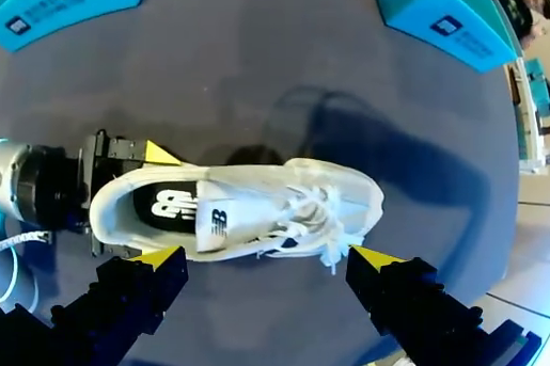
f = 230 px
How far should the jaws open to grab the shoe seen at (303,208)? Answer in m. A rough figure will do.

0.07 m

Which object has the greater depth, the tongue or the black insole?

the black insole

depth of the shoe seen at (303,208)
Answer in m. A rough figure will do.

0.19 m

